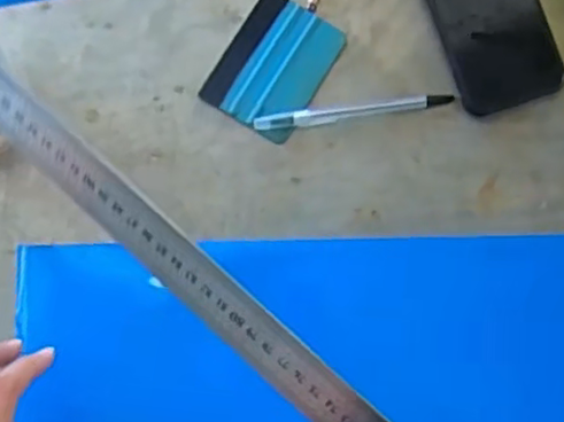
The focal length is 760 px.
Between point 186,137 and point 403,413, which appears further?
point 403,413

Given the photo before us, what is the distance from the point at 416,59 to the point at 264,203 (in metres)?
0.157

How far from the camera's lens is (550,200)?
55.4 centimetres

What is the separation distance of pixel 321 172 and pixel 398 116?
71 millimetres

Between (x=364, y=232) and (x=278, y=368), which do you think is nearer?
(x=278, y=368)

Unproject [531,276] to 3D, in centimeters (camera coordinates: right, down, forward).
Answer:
(29.9, 7.9, 90.1)

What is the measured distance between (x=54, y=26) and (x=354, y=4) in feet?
0.718

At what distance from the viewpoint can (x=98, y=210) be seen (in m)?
0.384

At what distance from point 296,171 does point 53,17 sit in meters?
0.207

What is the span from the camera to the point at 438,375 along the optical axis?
951 mm

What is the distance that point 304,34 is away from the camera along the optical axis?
560 millimetres

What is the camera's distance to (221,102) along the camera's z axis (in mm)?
556

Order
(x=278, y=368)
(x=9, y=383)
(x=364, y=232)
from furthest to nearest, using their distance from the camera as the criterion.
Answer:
(x=364, y=232), (x=9, y=383), (x=278, y=368)

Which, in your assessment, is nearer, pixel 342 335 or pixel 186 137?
pixel 186 137

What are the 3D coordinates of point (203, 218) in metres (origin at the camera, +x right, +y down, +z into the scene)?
(-0.055, 0.005, 0.546)

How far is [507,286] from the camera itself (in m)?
0.914

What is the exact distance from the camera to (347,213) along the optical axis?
55.0 centimetres

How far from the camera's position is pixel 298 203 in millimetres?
553

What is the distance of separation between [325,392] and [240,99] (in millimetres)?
261

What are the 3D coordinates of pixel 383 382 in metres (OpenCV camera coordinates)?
(0.129, 0.218, 0.970)

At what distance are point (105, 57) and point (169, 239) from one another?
0.231m

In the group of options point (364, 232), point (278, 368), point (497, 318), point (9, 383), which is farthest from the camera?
point (497, 318)

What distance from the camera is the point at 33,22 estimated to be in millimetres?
553
